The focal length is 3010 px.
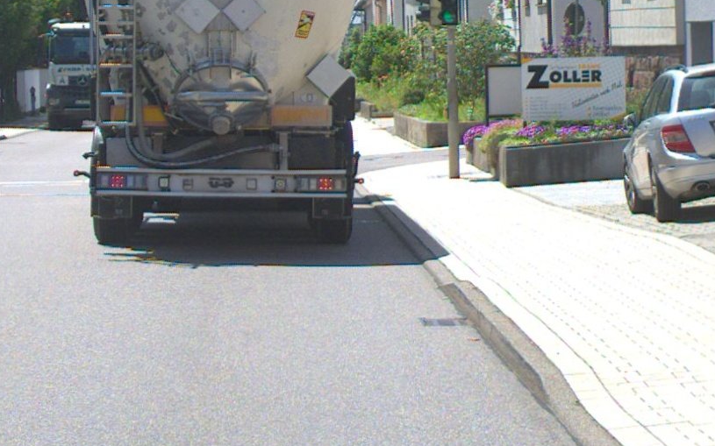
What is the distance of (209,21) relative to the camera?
26.5 m

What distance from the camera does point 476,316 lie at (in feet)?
68.0

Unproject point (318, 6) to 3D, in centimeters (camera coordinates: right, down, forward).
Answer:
(-35, -192, 2670)

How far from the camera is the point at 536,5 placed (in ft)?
237

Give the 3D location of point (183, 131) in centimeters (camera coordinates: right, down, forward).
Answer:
(-157, -82, 2715)

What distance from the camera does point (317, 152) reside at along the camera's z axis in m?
27.0

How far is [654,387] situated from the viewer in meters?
14.8

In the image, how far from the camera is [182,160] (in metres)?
26.9

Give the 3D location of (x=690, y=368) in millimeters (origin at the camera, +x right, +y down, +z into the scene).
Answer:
(1700, 736, 15377)

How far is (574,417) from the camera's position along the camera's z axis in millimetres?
14402

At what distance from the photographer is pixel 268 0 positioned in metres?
26.7

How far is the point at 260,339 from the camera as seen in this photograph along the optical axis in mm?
18807
